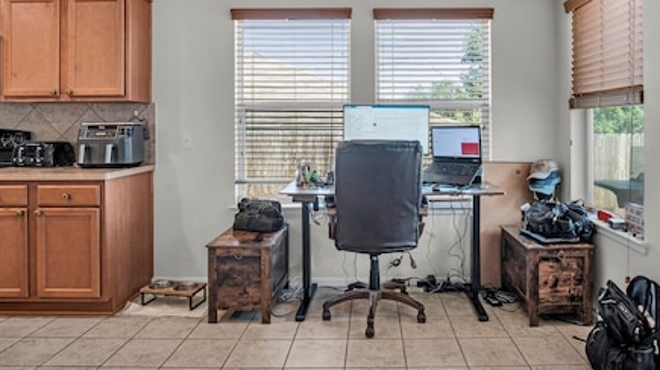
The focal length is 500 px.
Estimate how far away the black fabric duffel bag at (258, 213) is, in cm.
332.8
